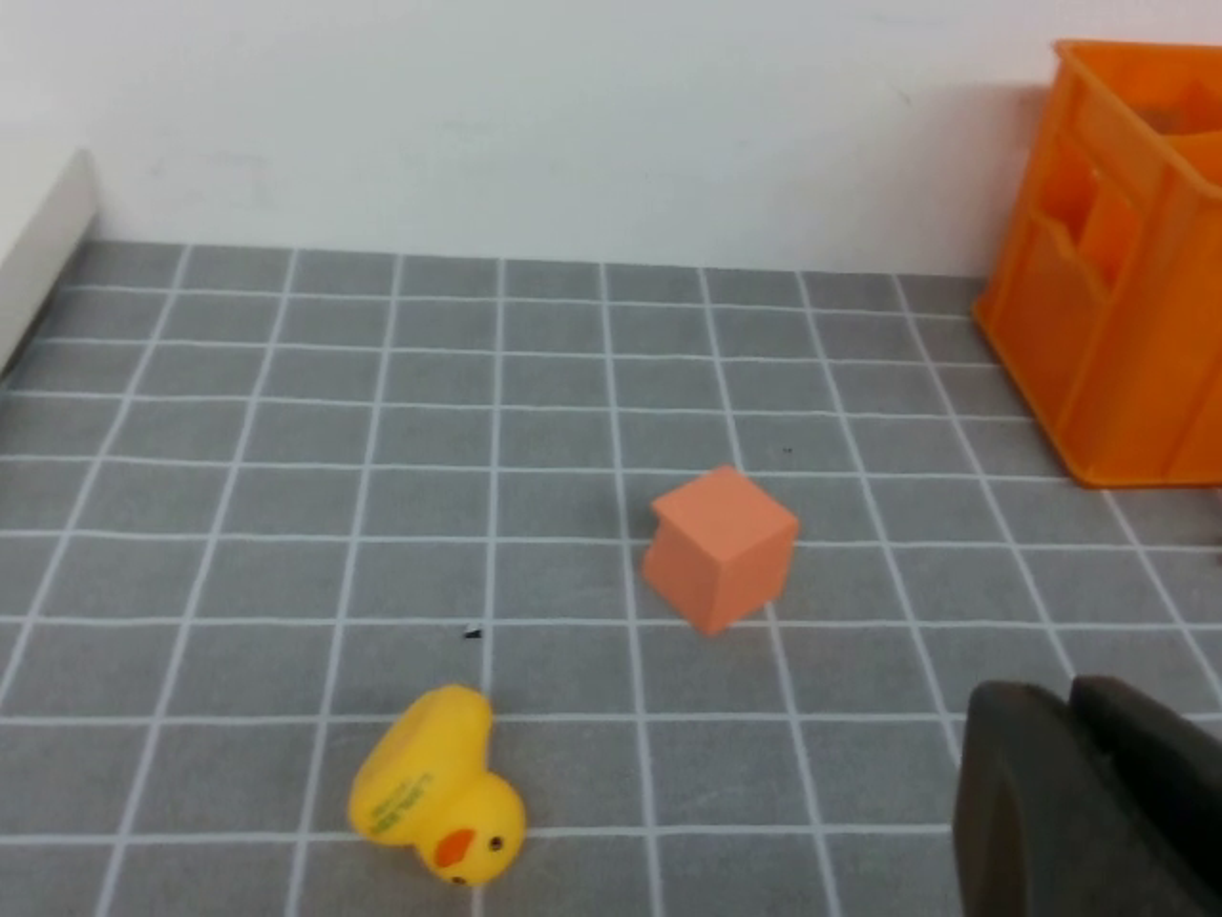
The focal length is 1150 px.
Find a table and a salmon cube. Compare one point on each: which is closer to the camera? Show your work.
Table: pixel (287, 478), depth ≈ 44.7 cm
Salmon cube: pixel (716, 547), depth ≈ 37.7 cm
Comparison: 37.7 < 44.7
Closer to the camera: salmon cube
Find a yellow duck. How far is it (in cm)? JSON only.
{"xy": [434, 788], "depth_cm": 30.0}
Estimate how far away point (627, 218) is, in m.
0.57
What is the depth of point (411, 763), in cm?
30.1
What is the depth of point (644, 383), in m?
0.51
